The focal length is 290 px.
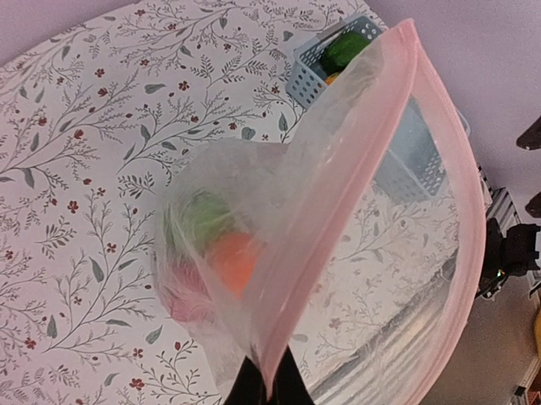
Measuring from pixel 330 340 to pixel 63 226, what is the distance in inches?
15.74

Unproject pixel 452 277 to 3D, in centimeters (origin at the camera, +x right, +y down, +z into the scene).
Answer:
(34.3, 14.6, 44.7)

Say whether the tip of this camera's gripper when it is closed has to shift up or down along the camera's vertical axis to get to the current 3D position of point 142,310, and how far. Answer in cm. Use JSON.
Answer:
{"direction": "down", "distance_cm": 8.9}

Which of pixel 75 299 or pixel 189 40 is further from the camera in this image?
pixel 189 40

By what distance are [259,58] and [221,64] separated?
66 millimetres

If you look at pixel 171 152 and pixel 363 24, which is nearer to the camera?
pixel 171 152

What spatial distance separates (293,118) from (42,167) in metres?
0.383

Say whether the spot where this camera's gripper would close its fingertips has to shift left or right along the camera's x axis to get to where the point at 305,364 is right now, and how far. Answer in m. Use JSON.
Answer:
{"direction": "right", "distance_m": 0.052}

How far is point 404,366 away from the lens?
1.274 feet

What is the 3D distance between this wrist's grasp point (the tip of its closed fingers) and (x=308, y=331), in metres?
0.308

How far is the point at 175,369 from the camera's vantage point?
0.314m

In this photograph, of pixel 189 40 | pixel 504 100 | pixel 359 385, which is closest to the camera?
pixel 359 385

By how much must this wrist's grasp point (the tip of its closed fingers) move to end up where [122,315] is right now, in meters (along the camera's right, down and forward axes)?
(-0.185, 0.097, 0.220)

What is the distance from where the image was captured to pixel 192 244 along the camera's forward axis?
1.034 ft

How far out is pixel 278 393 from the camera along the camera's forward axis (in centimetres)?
6.0

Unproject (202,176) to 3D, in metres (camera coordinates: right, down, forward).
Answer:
(-0.084, -0.029, 0.365)

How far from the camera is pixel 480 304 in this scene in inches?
17.98

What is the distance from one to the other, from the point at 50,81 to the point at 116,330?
1.285 feet

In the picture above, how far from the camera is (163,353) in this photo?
1.038 feet

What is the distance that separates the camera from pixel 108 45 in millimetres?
382

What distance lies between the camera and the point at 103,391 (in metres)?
0.281

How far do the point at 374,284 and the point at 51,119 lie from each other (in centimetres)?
54.9

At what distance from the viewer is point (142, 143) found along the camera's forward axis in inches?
14.41

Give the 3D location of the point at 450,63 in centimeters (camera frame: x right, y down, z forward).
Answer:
(41.2, -30.6, 51.3)

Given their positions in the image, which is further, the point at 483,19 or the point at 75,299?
the point at 483,19

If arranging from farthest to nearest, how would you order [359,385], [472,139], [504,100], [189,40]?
1. [472,139]
2. [504,100]
3. [189,40]
4. [359,385]

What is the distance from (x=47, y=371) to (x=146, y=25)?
0.562 meters
